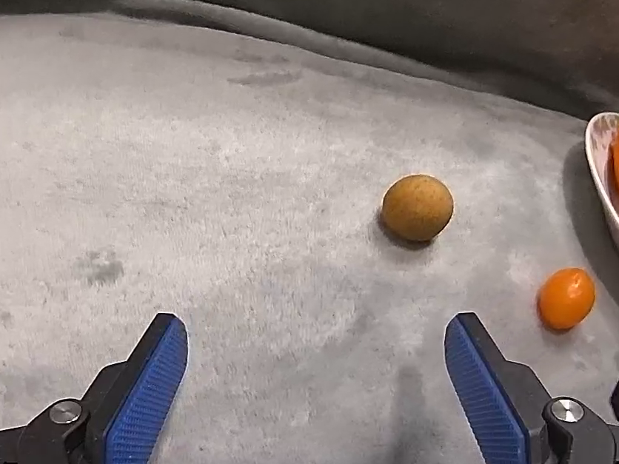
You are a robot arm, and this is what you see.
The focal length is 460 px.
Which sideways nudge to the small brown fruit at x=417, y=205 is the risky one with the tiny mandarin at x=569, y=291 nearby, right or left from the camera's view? right
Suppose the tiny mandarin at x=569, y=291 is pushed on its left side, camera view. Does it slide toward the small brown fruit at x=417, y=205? no
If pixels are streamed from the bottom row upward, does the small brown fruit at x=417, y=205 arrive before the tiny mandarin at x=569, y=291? no
